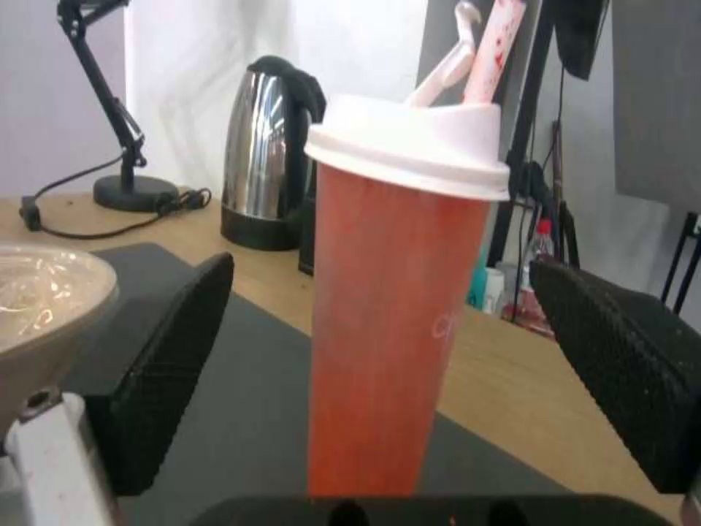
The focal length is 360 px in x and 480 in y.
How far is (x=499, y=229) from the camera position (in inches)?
45.03

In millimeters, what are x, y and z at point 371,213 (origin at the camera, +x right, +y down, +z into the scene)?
(8, -13, 134)

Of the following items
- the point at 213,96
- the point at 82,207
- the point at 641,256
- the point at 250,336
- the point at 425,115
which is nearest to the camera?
the point at 425,115

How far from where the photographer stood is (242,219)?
0.607 m

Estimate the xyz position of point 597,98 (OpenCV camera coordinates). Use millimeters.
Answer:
(1394, -684, 1989)

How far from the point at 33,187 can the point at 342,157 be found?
3.859 feet

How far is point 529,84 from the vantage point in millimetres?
932

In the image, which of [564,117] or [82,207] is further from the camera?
[564,117]

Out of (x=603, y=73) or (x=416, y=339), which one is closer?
(x=416, y=339)

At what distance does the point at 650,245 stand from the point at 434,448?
2267 mm

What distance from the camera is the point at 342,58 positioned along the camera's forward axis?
0.619 metres

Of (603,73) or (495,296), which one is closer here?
(495,296)

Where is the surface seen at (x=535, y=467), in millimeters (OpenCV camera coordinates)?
(157, 132, 299)

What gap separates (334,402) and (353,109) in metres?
0.098

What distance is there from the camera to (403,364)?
0.489 feet

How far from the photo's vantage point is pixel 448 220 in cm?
13.3

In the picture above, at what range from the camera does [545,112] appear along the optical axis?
211.9 cm

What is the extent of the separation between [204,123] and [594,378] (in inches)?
36.43

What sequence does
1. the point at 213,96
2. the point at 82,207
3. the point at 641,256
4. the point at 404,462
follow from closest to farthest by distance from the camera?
the point at 404,462, the point at 82,207, the point at 213,96, the point at 641,256

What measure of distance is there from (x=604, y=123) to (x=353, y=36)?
2012mm

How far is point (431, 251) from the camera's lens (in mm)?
135

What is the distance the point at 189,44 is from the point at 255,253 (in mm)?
514

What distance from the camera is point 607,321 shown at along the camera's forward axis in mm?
94
